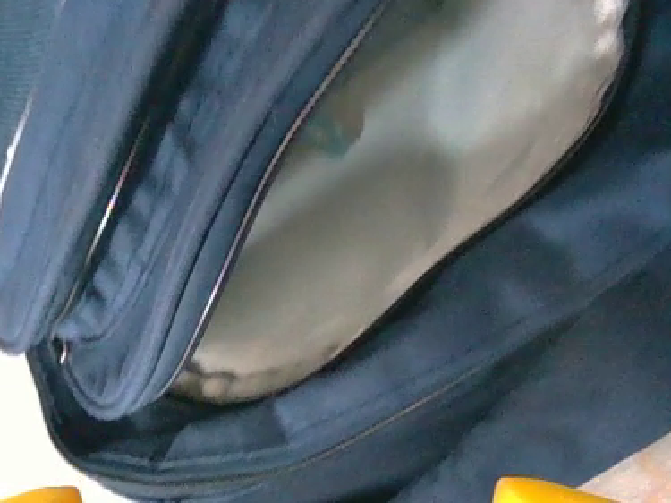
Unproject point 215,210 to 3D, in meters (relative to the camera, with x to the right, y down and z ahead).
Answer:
(-0.030, -0.010, 0.174)

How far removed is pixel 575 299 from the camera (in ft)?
0.512

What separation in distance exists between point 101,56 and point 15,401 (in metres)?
0.272

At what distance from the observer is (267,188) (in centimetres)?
17.4

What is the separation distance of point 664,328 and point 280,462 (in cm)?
10.4

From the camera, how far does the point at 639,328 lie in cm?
17.6

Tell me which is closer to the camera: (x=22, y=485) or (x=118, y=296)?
(x=118, y=296)

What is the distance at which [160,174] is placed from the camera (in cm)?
17.4

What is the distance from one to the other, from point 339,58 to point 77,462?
17.2 cm

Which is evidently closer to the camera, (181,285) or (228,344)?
(181,285)

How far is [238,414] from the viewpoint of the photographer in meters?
0.205

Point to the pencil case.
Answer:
(331, 138)

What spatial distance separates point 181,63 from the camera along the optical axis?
160 millimetres

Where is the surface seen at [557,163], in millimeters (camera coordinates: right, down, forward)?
(54, -22, 176)

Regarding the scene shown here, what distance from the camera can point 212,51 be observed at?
6.25 inches

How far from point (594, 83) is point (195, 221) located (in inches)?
4.09

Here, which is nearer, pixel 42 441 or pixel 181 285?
pixel 181 285

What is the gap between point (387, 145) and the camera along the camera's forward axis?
21.5 cm
